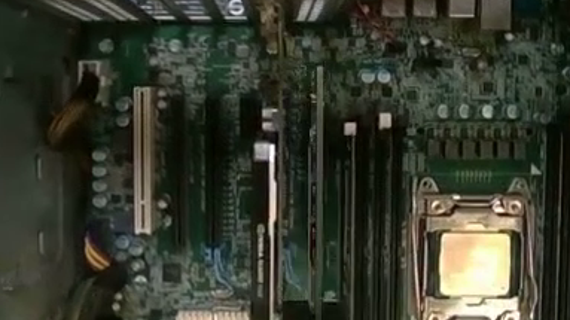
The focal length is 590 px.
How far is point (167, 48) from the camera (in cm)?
35.1
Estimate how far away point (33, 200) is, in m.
0.289
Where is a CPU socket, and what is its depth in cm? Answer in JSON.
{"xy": [474, 240], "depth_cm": 35.0}
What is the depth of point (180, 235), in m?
0.351
